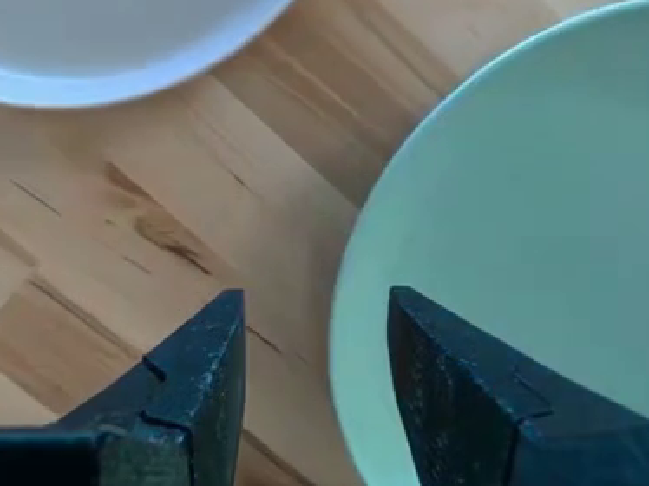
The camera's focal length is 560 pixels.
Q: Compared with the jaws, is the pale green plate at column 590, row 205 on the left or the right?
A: right
